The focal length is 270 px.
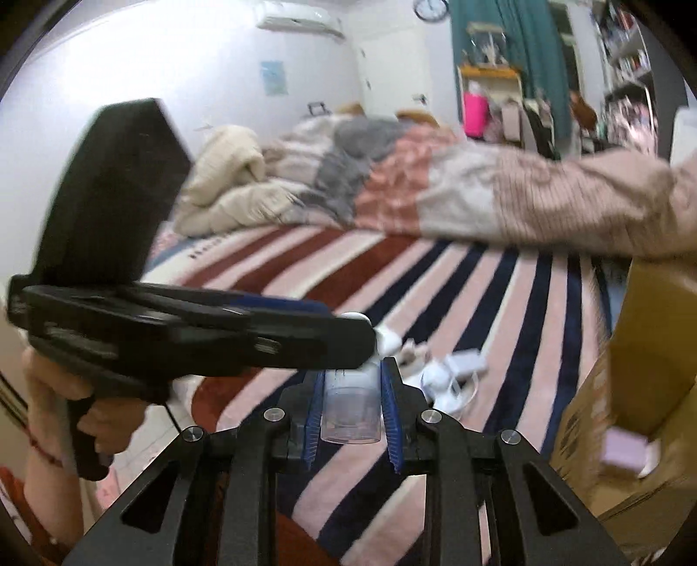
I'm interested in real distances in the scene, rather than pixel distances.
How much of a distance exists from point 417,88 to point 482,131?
1035 mm

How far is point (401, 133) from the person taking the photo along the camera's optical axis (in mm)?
638

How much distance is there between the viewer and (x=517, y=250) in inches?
18.21

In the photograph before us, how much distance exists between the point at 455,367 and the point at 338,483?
16.0 centimetres

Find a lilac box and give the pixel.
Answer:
(623,449)

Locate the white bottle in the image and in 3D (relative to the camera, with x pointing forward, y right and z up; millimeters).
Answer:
(351, 405), at (102, 2, -43)

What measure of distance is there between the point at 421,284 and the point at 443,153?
35.1 centimetres

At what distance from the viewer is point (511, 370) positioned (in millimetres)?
258

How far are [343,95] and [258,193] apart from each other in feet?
9.182

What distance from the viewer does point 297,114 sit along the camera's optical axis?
7.314ft

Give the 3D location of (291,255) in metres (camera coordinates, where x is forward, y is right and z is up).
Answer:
(0.534, -0.113, 0.084)

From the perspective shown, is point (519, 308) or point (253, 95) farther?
point (253, 95)

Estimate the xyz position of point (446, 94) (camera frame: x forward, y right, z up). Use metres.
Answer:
(2.161, 1.082, 2.214)

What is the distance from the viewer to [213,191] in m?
0.670

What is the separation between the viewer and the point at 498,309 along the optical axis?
0.340m

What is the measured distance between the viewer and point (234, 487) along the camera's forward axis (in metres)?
0.048

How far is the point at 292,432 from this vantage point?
0.243 ft

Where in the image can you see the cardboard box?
[645, 383]

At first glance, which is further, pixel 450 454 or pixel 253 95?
pixel 253 95

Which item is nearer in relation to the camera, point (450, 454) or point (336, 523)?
point (450, 454)
